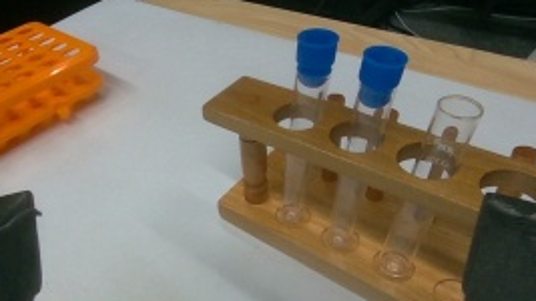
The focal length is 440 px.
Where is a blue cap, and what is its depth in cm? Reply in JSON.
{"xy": [318, 39], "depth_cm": 17.2}
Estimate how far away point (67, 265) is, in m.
0.268
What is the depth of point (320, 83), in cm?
18.0
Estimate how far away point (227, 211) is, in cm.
26.7
